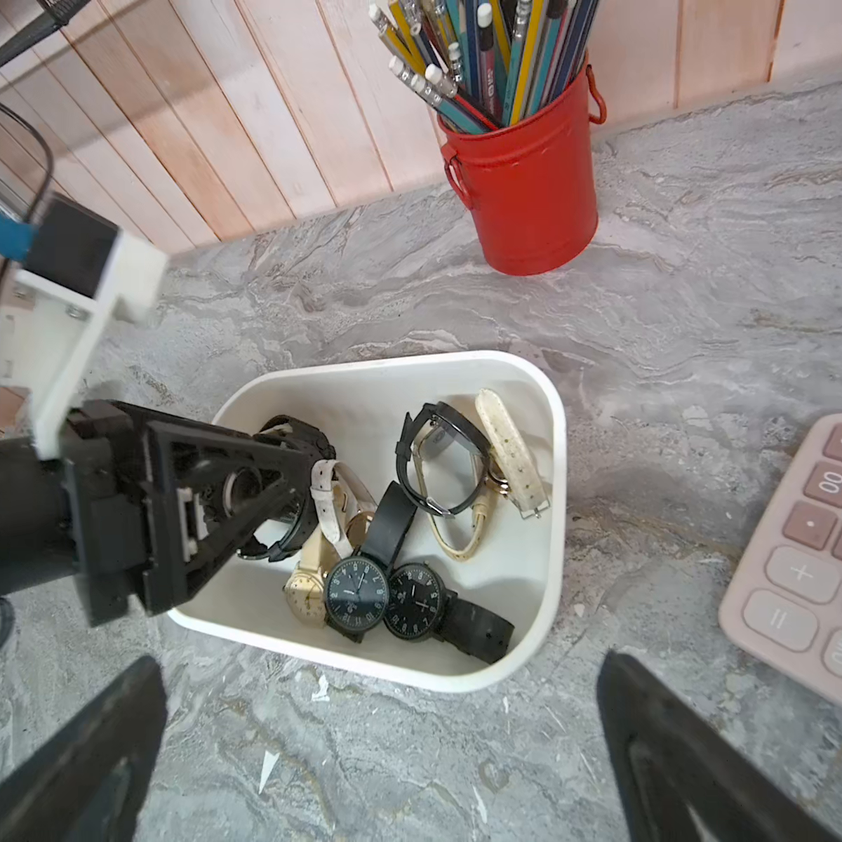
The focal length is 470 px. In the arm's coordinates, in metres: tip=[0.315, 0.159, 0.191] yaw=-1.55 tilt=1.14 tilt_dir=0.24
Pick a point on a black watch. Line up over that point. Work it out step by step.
Black watch: at (426, 612)
Spot straight below the gripper: (551, 744)
Error right in the image ≈ -0.056 m
Error up in the image ≈ 0.059 m
Image right, in the arm's axes = (cos(yaw), sin(yaw)) = (cos(-1.55), sin(-1.55)) = (0.021, -1.000)
Image up, in the arm's axes = (-sin(yaw), cos(yaw)) = (1.000, 0.021)
Move = error right × image right + error up × image up = -0.056 × (0.021, -1.000) + 0.059 × (1.000, 0.021) = (0.058, 0.057) m
New position = tip + move = (0.315, 0.159) + (0.058, 0.057) = (0.373, 0.216) m
Distance to move = √(0.058² + 0.057²) = 0.081 m
Lined up to begin with (within 0.02 m)? 0.081 ≥ 0.02, so no
